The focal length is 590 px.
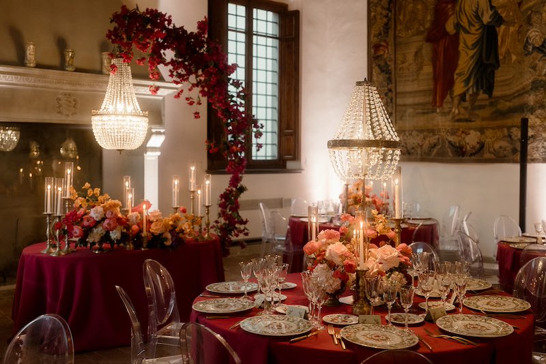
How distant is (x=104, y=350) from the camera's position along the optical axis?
15.9ft

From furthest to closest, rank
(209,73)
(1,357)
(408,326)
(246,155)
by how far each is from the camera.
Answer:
(246,155) > (209,73) > (1,357) > (408,326)

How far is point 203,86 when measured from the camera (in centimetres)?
655

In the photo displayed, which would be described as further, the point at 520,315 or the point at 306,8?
the point at 306,8

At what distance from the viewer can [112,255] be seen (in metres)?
4.87

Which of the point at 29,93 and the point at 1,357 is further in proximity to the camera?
the point at 29,93

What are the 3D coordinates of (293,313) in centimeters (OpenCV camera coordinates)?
(11, 66, 299)

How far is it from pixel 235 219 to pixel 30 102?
9.00 ft

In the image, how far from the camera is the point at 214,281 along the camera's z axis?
541cm

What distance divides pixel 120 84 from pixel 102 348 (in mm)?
2664

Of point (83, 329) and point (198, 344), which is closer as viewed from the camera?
point (198, 344)

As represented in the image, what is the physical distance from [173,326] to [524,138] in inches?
214

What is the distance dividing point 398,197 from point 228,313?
109cm

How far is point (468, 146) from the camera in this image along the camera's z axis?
8500 mm

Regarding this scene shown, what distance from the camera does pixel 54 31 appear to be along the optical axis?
7176 mm

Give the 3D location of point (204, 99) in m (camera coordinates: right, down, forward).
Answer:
(-1.04, -1.24, 8.98)

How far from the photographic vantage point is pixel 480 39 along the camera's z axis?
27.4ft

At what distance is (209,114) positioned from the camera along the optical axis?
30.0 ft

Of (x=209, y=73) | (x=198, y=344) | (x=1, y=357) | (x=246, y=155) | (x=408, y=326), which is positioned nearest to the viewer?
(x=198, y=344)

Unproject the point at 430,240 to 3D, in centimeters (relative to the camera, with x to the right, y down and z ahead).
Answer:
(187, 70, 700)

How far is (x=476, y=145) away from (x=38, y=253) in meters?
6.06

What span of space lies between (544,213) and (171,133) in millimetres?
5198

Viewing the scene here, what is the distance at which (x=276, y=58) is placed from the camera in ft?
33.5
